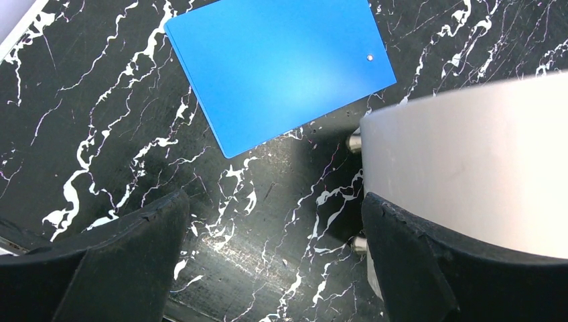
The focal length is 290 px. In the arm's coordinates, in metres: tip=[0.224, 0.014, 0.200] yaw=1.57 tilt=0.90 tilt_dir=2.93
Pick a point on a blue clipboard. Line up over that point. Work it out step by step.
Blue clipboard: at (282, 60)
Where the gripper would land: (234, 179)
Error right in the image ≈ 0.054 m
Error up in the image ≈ 0.138 m
Image right, in the arm's axes = (cos(yaw), sin(yaw)) = (cos(1.57), sin(1.57)) = (0.001, 1.000)
Image up, in the arm's axes = (-sin(yaw), cos(yaw)) = (-1.000, 0.001)
Move = error right × image right + error up × image up = 0.054 × (0.001, 1.000) + 0.138 × (-1.000, 0.001) = (-0.138, 0.054) m
Target = tip + move = (0.224, 0.014) + (-0.138, 0.054) = (0.086, 0.068) m
Distance to move = √((-0.138)² + 0.054²) = 0.148 m
Lined up already (within 0.02 m)? 0.148 ≥ 0.02, so no
